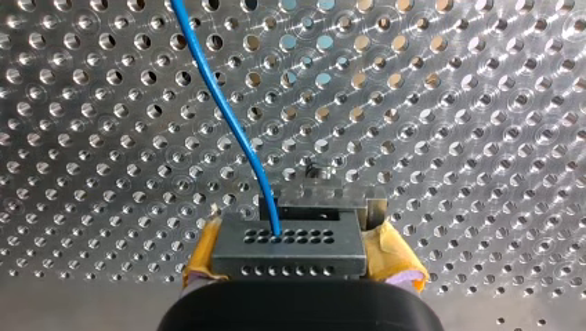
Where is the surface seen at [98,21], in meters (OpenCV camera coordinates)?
(-0.107, -0.085, 0.228)

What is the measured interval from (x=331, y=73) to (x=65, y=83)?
6.11 inches

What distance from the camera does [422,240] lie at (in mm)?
288

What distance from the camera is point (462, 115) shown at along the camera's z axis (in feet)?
0.791

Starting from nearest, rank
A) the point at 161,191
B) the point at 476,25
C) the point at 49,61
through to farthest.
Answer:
the point at 476,25, the point at 49,61, the point at 161,191

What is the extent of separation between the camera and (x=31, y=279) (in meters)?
0.320

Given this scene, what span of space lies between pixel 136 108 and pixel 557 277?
0.998ft

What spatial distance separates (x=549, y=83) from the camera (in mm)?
231

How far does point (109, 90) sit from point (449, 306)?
27.6 cm

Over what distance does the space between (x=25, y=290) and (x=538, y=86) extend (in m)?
0.384

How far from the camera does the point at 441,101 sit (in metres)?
0.238

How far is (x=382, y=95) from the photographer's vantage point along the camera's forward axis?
0.783ft

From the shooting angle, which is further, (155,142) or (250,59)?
(155,142)

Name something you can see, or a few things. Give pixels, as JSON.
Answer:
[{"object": "grey connector", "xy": [290, 244]}, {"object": "blue cable", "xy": [228, 116]}]

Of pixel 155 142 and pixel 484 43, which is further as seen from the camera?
pixel 155 142

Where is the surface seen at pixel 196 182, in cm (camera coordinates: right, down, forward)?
(-6.4, 0.4, 27.2)

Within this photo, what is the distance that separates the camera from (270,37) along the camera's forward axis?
0.227 meters

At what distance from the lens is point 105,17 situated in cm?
22.6
